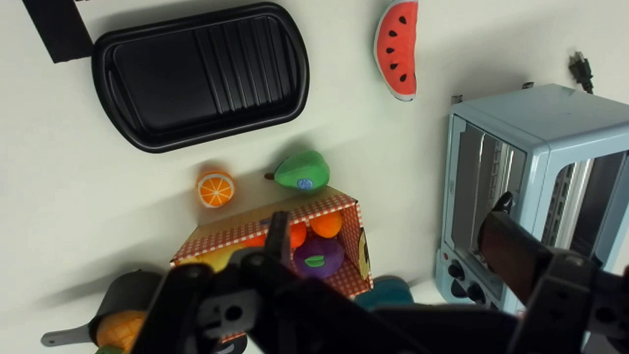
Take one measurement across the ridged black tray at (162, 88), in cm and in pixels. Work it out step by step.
True span ≈ 25.6 cm
Edges: (98, 99), (308, 59)
Span in the image = √((308 - 98)² + (99 - 59)²) = 214 px
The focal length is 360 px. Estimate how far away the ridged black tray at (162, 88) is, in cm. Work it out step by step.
Depth = focal length × true span / span in the image = 360 × 25.6 / 214 = 43.1 cm
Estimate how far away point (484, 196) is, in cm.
53.8
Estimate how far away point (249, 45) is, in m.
0.46
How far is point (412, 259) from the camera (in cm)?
73.8
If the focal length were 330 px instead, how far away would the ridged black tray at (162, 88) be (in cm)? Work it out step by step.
Depth = focal length × true span / span in the image = 330 × 25.6 / 214 = 39.5 cm
